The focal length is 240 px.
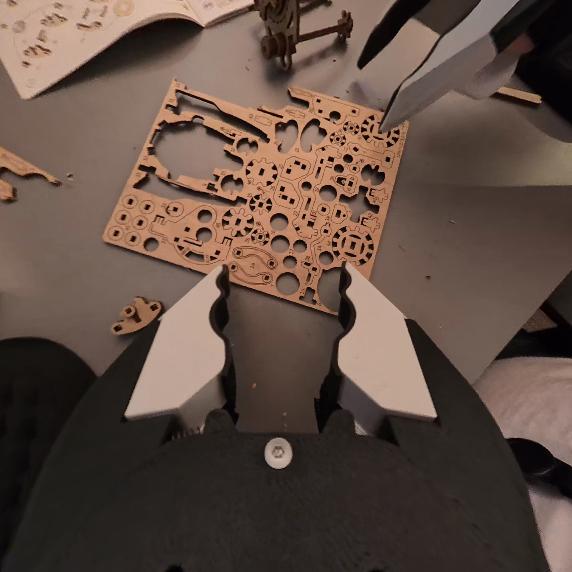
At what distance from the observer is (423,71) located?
140mm

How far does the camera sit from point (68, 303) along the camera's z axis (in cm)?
15.4

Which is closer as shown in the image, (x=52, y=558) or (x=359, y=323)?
(x=52, y=558)

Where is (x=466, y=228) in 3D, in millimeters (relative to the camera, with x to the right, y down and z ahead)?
(136, -43, 181)

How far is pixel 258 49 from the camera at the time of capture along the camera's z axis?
0.20m

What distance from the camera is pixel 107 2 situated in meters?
0.18

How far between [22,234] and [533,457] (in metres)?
0.37

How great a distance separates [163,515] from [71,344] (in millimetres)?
156

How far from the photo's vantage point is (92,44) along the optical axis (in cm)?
17.7

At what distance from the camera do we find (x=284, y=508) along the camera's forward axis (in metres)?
0.04

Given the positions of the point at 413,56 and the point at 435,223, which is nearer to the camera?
the point at 435,223

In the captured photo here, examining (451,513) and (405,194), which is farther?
(405,194)

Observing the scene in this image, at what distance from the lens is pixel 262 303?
16.2 cm

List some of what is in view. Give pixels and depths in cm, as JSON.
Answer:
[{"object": "laser-cut wooden parts sheet", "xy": [247, 185], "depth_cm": 17.5}, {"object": "thin wooden stick", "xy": [517, 94], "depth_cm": 20.1}]

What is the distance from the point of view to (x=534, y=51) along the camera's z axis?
0.446 feet

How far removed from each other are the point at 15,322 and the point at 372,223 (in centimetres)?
24.4

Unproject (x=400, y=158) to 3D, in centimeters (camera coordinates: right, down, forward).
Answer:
(8.9, -9.9, 18.7)

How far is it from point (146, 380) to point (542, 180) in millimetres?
297
